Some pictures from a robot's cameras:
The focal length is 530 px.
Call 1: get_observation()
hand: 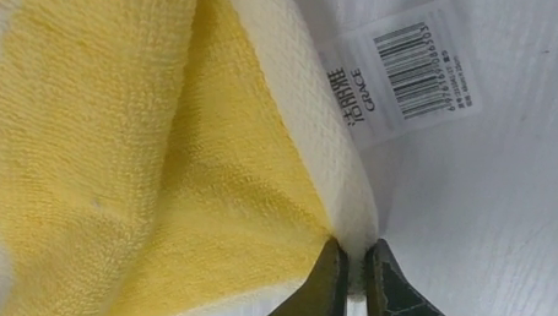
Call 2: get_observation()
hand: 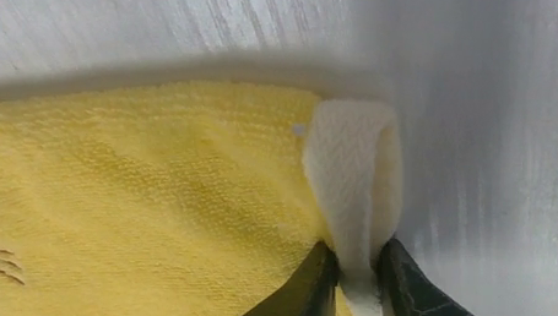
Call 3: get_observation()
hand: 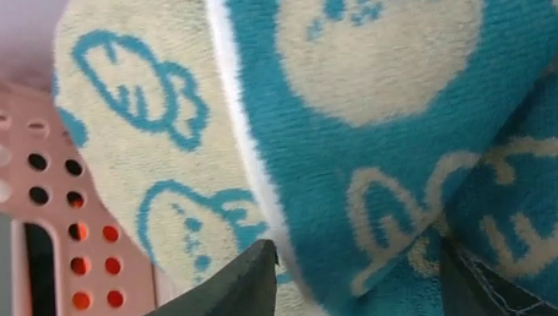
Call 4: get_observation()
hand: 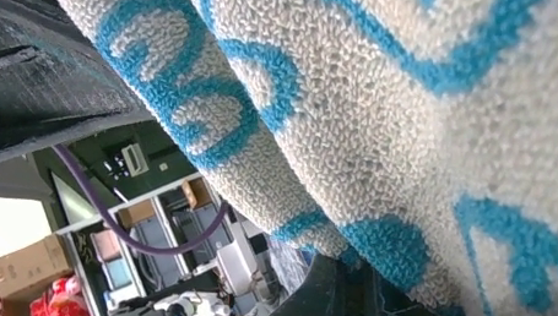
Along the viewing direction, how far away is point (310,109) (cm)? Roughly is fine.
10 cm
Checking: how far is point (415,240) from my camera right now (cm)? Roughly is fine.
10 cm
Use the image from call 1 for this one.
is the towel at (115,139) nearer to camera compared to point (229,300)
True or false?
true
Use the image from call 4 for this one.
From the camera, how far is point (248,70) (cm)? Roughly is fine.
10 cm
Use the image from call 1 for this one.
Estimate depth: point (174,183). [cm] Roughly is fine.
14 cm
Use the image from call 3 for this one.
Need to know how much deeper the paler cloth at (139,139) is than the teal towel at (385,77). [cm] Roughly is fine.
8 cm
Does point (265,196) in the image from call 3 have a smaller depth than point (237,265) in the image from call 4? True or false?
true
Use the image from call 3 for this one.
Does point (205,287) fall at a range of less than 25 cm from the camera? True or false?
true
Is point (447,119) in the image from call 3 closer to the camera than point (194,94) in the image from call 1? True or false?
true
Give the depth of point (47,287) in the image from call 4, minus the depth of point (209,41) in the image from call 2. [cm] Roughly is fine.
353 cm
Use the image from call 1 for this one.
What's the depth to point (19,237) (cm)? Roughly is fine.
15 cm
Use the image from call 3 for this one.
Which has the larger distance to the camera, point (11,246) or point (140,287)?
point (140,287)
